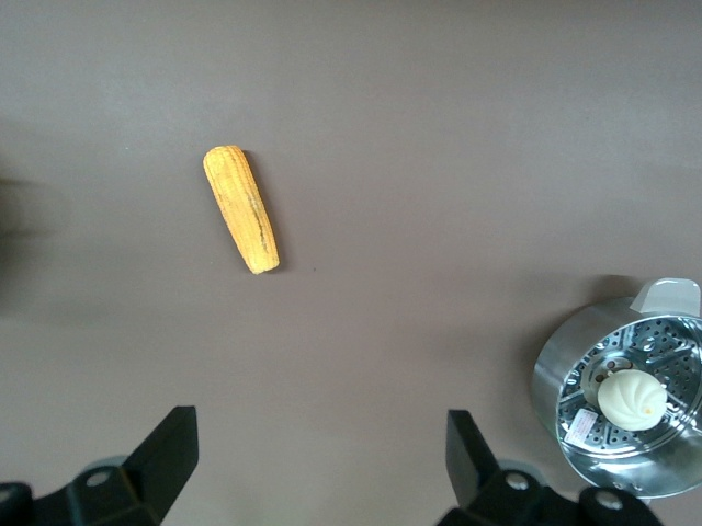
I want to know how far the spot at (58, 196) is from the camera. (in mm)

532

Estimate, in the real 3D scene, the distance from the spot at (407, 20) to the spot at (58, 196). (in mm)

478

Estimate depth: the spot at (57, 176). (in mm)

527

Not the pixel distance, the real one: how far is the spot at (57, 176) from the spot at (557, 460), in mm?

769

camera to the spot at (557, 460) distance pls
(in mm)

596

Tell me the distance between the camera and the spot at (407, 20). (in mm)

478

